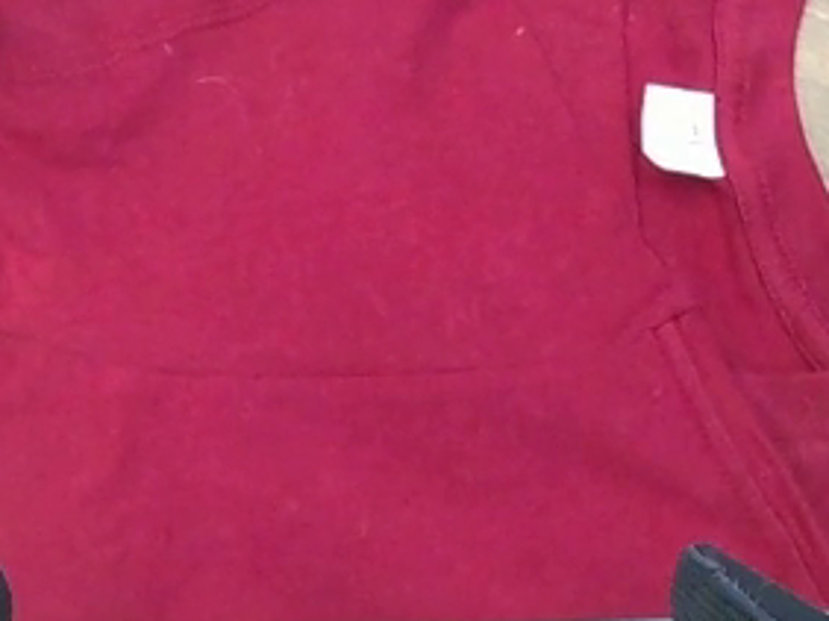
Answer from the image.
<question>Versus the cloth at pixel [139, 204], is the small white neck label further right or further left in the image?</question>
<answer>right</answer>
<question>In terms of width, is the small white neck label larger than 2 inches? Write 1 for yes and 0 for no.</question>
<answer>0</answer>
